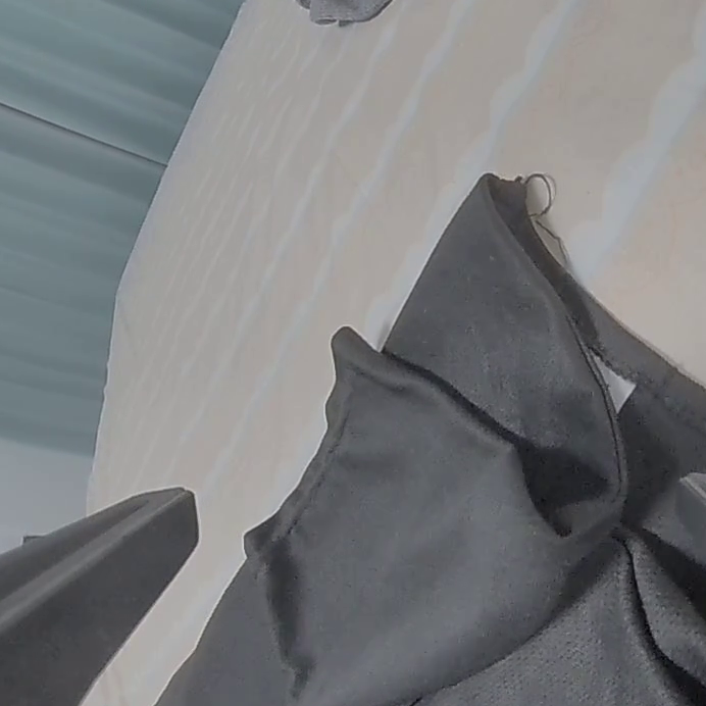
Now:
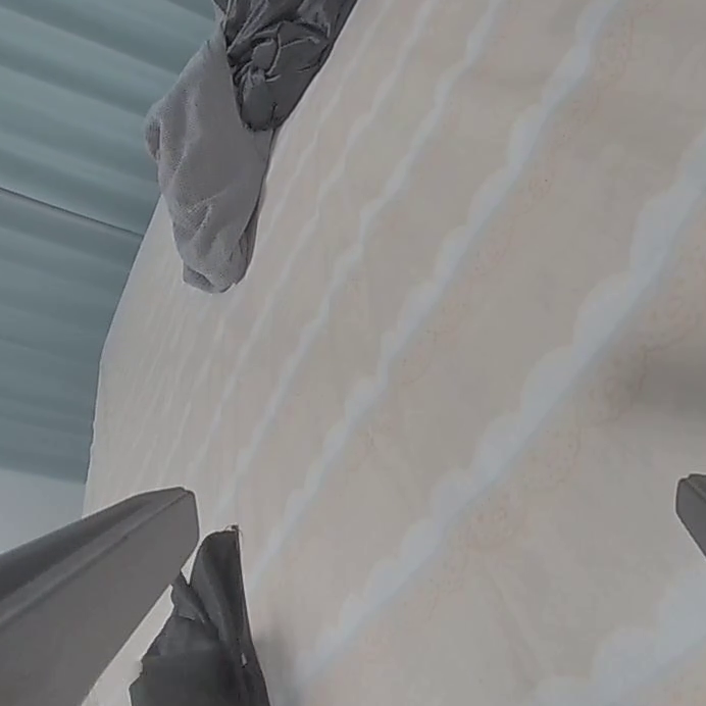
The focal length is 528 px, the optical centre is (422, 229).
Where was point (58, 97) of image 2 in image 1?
[83, 7]
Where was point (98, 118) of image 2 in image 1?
[125, 32]
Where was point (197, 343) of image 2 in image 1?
[323, 102]
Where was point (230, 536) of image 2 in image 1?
[520, 185]
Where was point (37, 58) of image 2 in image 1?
out of view
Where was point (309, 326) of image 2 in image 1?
out of view
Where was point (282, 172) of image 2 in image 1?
out of view
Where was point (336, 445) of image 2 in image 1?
out of view
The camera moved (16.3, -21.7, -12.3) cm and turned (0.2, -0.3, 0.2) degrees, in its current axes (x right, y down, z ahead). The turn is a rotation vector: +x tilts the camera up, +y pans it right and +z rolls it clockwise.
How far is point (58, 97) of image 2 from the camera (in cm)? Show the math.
Same point in image 1: (83, 7)
Lens distortion: too large to triangulate
Depth ≈ 139.7 cm
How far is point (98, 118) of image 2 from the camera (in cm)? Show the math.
Same point in image 1: (125, 32)
Lens distortion: too large to triangulate
Depth ≈ 147.8 cm
